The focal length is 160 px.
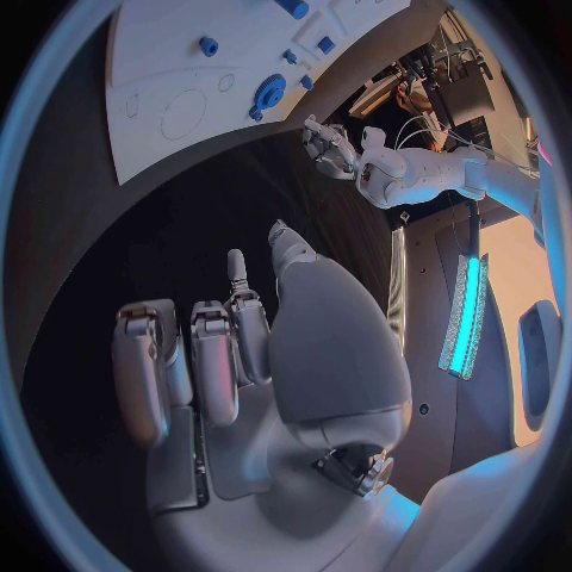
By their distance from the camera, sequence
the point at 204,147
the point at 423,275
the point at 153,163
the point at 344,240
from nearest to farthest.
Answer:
the point at 153,163, the point at 204,147, the point at 344,240, the point at 423,275

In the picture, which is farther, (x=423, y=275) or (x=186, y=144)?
(x=423, y=275)

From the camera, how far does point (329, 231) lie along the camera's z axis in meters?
1.040

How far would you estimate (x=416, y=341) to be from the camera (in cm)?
122.6

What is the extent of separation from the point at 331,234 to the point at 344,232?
22.0cm

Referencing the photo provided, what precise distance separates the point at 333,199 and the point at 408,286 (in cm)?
145.8

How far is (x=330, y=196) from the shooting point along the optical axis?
3.751 feet

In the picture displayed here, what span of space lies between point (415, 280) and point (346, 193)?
1.342 metres

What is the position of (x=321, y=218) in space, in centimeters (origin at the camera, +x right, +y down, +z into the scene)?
(25.6, -34.9, 99.6)

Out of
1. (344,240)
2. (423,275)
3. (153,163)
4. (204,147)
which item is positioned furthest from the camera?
(423,275)

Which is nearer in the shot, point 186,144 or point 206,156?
point 186,144

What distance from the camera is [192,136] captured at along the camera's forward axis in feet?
0.568

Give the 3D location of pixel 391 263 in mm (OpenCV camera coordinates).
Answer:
(1749, -277, 2216)

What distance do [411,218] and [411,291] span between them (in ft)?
5.938

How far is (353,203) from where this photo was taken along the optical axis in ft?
4.787

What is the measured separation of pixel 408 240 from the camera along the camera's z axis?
2.317 metres

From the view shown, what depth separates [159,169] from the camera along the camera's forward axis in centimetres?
17.7

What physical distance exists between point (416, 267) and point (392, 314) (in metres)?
0.779

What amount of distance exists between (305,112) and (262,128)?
0.622 feet

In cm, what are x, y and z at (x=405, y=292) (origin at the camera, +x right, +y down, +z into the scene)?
(156.8, 7.0, 168.5)

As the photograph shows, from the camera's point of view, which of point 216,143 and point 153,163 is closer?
point 153,163

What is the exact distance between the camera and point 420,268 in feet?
5.723

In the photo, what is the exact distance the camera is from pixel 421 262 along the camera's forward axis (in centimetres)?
178.4
